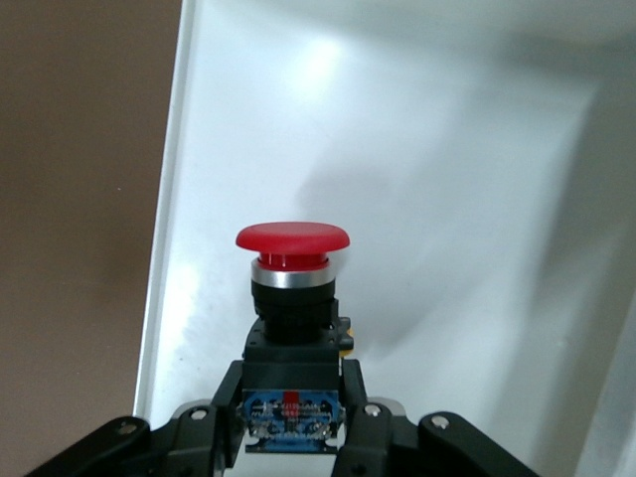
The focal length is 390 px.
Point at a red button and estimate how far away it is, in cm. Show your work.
Pixel: (290, 245)
Opposite edges: (240, 246), (345, 246)
Span in the image = 345 - 240 = 105 px
Actual span ≈ 3.7 cm
Distance from the camera = focal length × actual span / span in the image = 390 × 3.7 / 105 = 13.7 cm
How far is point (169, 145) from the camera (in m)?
0.255
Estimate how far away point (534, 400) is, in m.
0.269
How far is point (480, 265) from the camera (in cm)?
25.5
